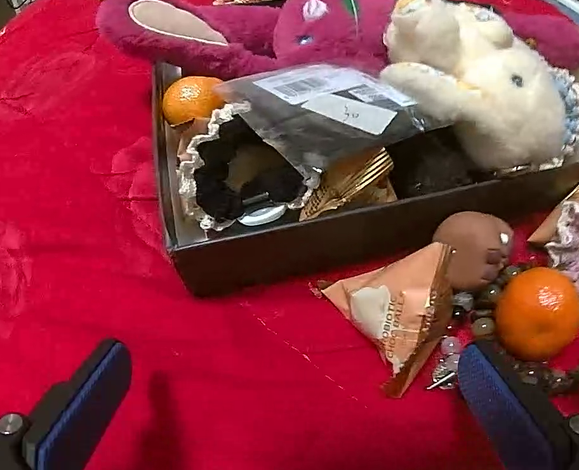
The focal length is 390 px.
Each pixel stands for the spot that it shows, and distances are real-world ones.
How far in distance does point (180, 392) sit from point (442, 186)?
0.14 m

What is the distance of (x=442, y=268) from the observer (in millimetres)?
122

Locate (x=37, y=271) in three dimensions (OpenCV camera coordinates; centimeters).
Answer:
(-12.3, 1.9, 16.1)

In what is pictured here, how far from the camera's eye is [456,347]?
0.14 meters

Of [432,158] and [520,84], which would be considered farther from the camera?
[432,158]

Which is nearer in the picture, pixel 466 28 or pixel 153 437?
pixel 153 437

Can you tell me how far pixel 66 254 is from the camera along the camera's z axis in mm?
168

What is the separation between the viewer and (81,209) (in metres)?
0.18

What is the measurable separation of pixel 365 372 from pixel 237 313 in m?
0.06

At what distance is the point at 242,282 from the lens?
157 millimetres

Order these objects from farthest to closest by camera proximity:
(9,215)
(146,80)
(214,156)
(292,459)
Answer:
(146,80) → (9,215) → (214,156) → (292,459)

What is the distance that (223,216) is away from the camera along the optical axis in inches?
6.37

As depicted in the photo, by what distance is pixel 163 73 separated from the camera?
0.22m

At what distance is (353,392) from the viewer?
0.444 feet

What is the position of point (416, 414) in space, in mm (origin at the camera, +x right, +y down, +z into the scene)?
(47, 68, 130)

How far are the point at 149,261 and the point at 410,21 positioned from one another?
0.16 metres

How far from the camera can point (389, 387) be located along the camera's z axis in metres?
0.13

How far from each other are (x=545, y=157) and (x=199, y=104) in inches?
6.48

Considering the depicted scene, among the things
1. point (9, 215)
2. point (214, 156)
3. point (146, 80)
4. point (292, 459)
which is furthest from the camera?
point (146, 80)

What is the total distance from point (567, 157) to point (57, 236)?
0.944ft

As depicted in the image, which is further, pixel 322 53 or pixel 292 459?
pixel 322 53

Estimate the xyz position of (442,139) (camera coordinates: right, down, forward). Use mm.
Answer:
(69, -43, 163)

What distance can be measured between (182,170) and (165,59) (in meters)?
0.10
